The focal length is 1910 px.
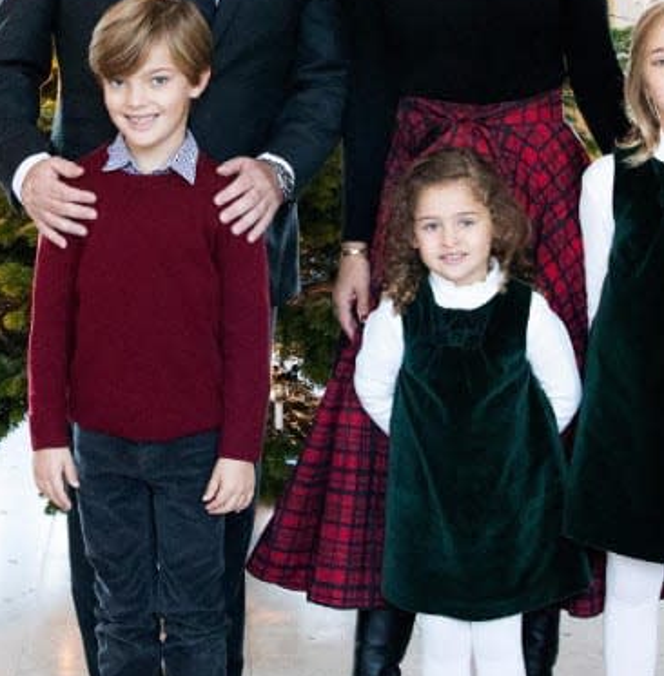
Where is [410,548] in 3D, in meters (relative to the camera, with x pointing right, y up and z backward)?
(0.11, -0.29, -2.65)

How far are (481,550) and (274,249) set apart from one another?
57cm

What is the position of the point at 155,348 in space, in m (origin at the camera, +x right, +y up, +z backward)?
(-0.24, -0.01, -2.59)

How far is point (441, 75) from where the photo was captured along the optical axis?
277 centimetres

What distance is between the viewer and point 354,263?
282 centimetres

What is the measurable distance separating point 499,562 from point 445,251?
17.0 inches

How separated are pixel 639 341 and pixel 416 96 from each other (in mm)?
498

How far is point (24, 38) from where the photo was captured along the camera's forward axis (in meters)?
2.77

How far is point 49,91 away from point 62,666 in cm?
122

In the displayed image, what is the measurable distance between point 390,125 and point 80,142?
462 millimetres

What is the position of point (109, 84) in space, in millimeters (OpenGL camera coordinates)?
(-301, 344, -2566)

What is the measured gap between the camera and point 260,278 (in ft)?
8.62

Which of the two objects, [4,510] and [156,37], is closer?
[156,37]

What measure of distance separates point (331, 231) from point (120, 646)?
1513 mm

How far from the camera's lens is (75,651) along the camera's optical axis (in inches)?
141

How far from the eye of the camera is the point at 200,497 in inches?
104

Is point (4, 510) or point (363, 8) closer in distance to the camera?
point (363, 8)

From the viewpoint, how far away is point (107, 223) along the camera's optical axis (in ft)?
8.48

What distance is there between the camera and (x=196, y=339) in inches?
102

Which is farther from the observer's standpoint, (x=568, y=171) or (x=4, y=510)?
(x=4, y=510)

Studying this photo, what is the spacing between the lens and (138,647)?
266 centimetres
